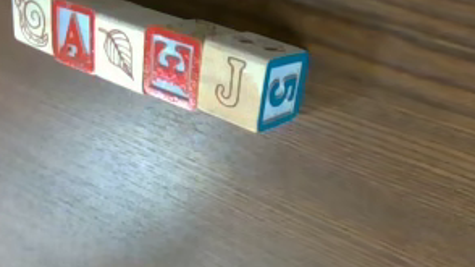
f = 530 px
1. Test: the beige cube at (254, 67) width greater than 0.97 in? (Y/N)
Y
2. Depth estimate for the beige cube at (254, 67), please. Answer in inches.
7.6 in
